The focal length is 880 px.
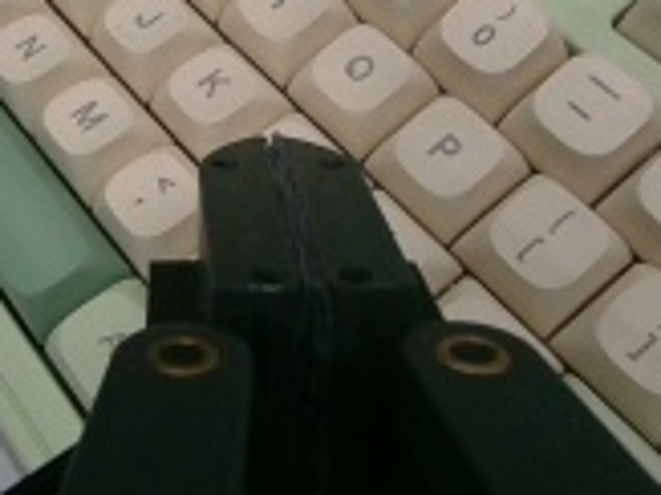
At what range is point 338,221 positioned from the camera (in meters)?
0.080

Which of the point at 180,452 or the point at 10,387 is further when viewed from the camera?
the point at 10,387

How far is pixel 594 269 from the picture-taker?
0.417ft

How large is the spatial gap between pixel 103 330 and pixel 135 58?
0.047 m

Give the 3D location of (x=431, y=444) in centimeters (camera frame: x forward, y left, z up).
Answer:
(6.3, -0.6, -1.3)

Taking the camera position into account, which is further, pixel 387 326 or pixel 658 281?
pixel 658 281

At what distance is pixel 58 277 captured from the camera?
0.424 ft

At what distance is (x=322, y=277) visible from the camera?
0.236 ft

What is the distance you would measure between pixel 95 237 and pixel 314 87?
0.042m

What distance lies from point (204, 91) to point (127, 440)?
0.092 metres

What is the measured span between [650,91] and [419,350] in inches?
3.52

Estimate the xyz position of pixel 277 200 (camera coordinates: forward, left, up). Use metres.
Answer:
(0.082, 0.005, 0.004)

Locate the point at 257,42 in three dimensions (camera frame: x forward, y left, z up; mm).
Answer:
(146, 12, 35)

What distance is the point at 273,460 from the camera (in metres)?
0.075

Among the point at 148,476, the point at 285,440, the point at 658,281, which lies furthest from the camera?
the point at 658,281

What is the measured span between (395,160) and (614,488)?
0.085 meters

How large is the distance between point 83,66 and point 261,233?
8.1 cm

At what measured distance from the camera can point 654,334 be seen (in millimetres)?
123

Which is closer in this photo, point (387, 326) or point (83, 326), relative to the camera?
point (387, 326)

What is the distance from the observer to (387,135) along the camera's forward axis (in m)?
0.139

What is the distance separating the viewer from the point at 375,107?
0.138m

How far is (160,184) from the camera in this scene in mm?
134

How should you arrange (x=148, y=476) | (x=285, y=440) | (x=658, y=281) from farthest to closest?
1. (x=658, y=281)
2. (x=285, y=440)
3. (x=148, y=476)
